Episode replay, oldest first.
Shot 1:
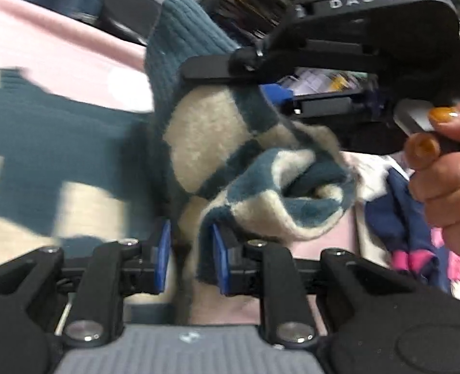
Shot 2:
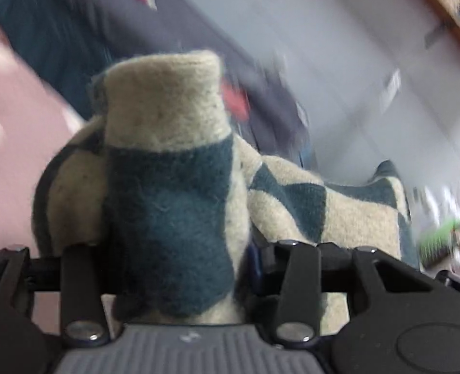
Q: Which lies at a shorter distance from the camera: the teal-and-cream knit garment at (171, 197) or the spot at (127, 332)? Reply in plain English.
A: Looks like the spot at (127, 332).
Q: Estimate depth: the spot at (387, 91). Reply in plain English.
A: About 131.8cm.
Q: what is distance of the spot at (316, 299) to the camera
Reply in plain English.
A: Approximately 7.8cm.
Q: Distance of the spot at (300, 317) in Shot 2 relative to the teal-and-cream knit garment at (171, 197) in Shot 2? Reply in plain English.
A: approx 4.3cm
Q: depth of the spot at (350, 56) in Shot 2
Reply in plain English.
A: About 131.5cm from the camera.
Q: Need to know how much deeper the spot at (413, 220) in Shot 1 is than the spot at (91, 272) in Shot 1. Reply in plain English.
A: 27.5cm.
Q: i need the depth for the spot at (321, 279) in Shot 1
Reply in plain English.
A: The spot at (321, 279) in Shot 1 sits about 9.7cm away.
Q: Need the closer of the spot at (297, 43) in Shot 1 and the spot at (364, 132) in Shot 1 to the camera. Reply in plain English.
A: The spot at (297, 43) in Shot 1.
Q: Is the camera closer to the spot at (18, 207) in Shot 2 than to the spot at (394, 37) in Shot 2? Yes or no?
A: Yes
